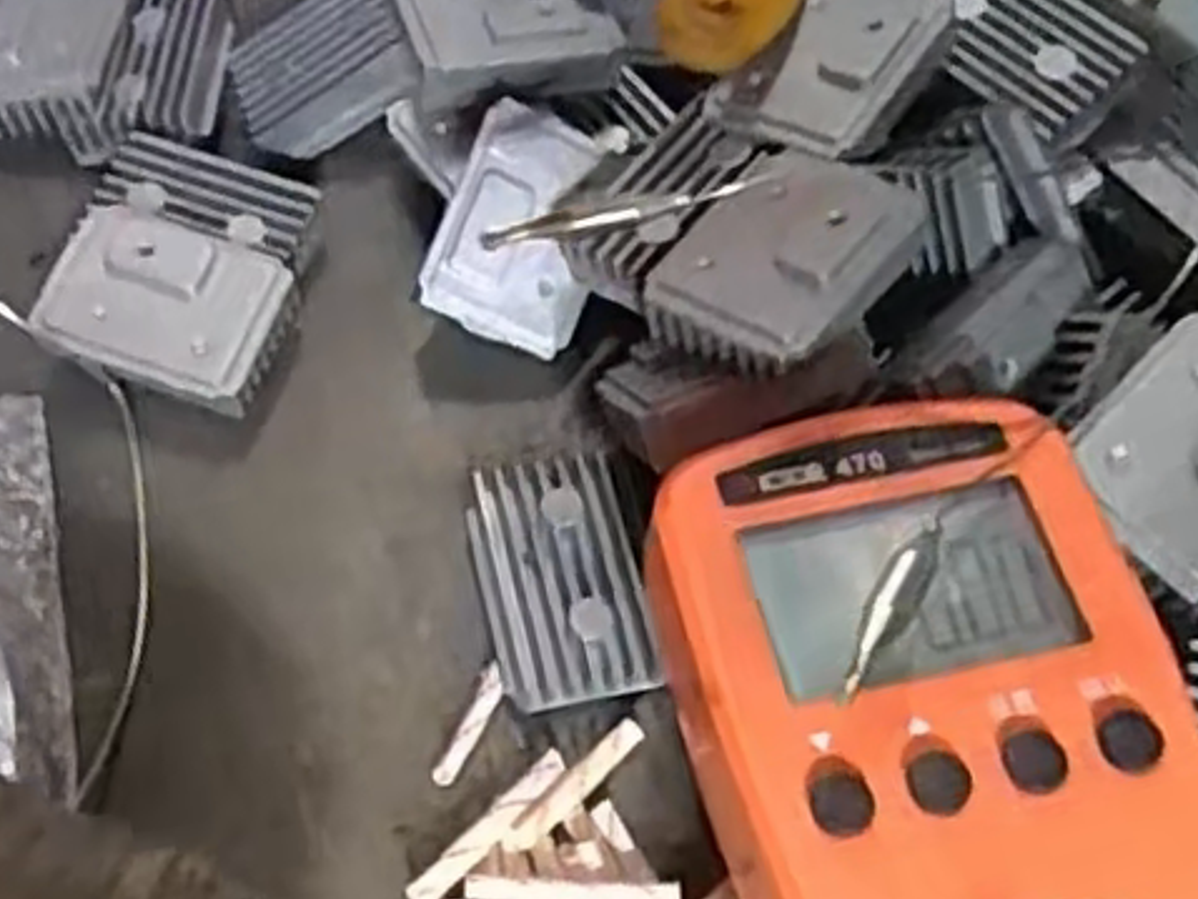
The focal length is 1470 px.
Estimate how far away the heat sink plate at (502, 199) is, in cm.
30.0
